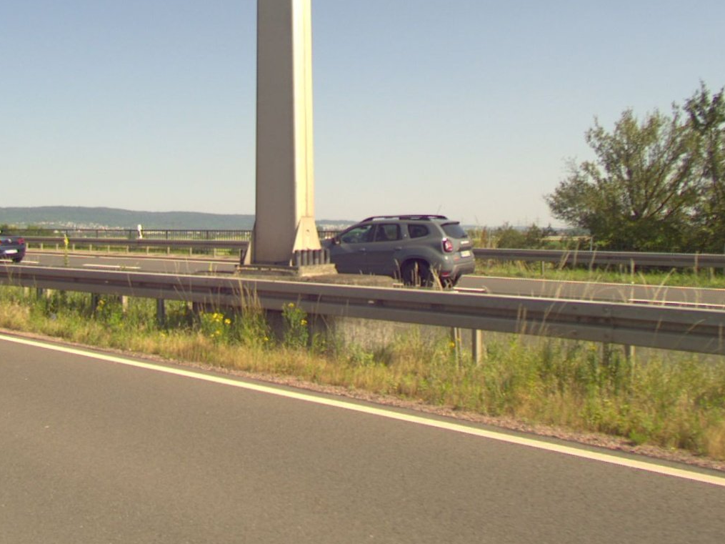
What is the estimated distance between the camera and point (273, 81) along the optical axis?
25.9ft

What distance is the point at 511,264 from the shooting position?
48.9 feet

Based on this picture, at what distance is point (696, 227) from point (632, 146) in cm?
380

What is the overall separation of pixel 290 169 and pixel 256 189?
1.75ft

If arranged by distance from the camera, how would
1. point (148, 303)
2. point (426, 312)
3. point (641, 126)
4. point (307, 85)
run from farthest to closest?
point (641, 126)
point (148, 303)
point (307, 85)
point (426, 312)

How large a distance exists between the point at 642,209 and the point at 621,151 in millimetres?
2046

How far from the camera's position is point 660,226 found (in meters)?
22.6

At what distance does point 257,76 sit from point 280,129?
27.7 inches

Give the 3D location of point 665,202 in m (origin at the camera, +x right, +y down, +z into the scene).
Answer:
(9.99, -2.34, 25.79)

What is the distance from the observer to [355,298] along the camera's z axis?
23.1ft

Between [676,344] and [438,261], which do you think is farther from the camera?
[438,261]

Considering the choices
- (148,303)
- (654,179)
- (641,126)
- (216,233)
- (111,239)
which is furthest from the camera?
(111,239)

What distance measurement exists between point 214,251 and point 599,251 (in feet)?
45.0

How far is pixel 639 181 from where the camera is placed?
2521 centimetres

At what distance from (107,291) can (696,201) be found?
1878cm

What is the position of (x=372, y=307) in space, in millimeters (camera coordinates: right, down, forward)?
(75, 323, 6912)

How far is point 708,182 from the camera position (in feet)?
71.9

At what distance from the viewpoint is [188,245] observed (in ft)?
91.5

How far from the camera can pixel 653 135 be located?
2381cm

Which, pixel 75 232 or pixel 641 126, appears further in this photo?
pixel 75 232

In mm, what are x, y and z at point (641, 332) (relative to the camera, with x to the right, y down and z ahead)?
(2029, 415, 5765)

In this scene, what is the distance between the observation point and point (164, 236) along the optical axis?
99.2 ft

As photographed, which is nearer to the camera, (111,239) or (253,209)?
(253,209)
